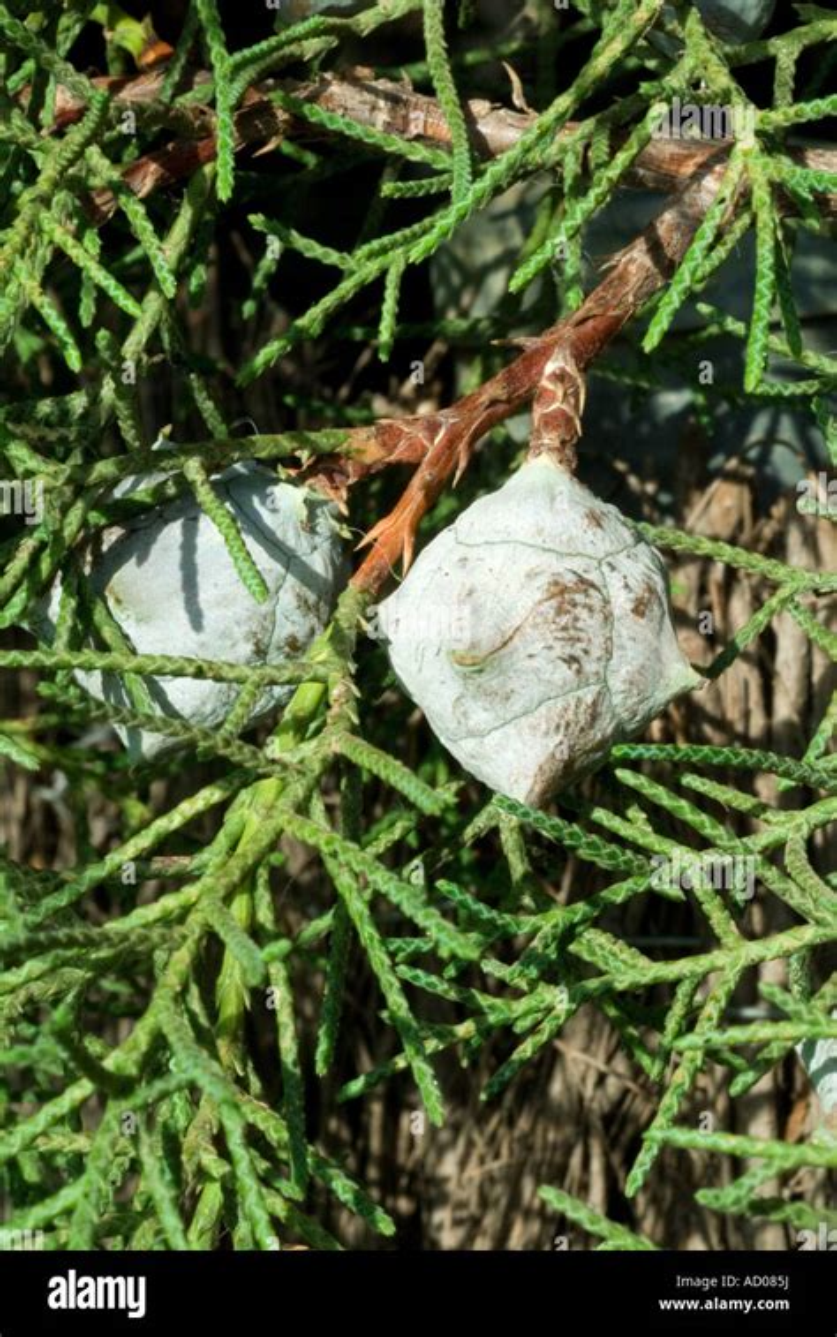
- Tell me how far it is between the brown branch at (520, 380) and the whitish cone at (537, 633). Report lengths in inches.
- 0.9 in
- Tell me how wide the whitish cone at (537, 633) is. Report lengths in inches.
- 0.9 in
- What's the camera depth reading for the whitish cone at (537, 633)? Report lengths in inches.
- 5.7 in
